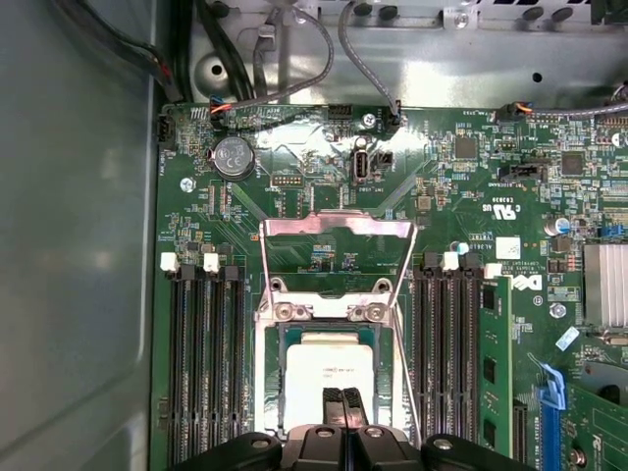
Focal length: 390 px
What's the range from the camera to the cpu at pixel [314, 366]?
Roughly 7.5 inches
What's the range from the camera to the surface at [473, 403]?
Roughly 7.8 inches
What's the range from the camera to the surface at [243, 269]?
Roughly 7.8 inches
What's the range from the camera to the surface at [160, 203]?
Roughly 8.0 inches
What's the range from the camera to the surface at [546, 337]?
Roughly 8.0 inches
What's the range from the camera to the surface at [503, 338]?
Roughly 6.8 inches
